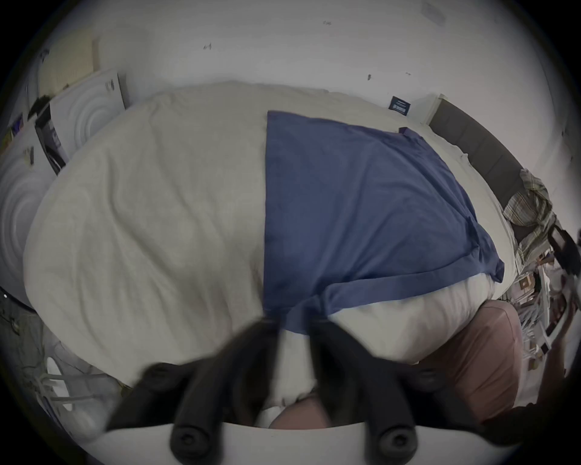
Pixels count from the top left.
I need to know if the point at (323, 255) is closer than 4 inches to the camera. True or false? False
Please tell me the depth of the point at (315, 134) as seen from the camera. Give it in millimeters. Roughly 332 millimeters.
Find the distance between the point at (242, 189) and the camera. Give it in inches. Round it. Its depth is about 9 inches.
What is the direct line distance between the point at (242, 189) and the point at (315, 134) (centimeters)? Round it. Looks like 22 centimeters.
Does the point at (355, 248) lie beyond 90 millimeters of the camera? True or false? True
